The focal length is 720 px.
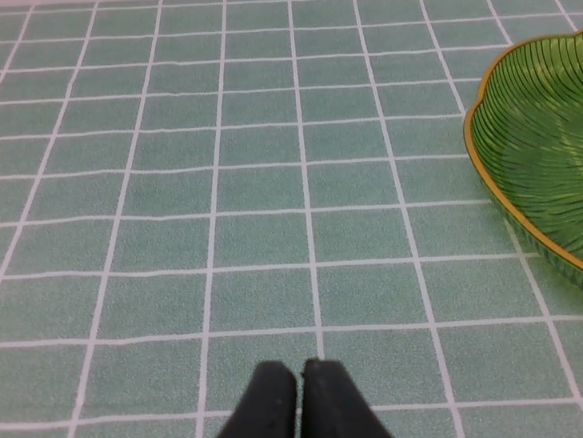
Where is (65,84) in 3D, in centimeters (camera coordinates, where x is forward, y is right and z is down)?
(46.3, -14.5, -8.6)

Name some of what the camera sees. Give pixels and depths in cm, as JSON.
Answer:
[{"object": "dish", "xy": [569, 98], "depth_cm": 43.2}]

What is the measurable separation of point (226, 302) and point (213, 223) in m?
0.055

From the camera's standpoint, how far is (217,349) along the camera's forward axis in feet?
0.968

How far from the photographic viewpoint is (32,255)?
340mm

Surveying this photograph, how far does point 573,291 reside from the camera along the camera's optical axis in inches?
12.50

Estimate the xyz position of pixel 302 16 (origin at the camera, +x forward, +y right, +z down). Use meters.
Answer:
(0.534, 0.008, -0.148)

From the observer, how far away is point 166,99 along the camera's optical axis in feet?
1.468

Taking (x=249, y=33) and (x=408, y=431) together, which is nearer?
(x=408, y=431)

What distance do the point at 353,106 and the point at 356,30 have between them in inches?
3.99

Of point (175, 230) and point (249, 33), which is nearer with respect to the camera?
point (175, 230)

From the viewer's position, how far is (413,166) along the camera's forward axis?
1.283ft

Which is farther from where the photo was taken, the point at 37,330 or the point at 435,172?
the point at 435,172

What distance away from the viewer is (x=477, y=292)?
12.52 inches

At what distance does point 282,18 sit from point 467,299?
0.297m

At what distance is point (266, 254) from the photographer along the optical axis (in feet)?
1.111

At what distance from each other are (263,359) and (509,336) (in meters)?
0.102

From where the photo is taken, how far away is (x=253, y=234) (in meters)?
0.350
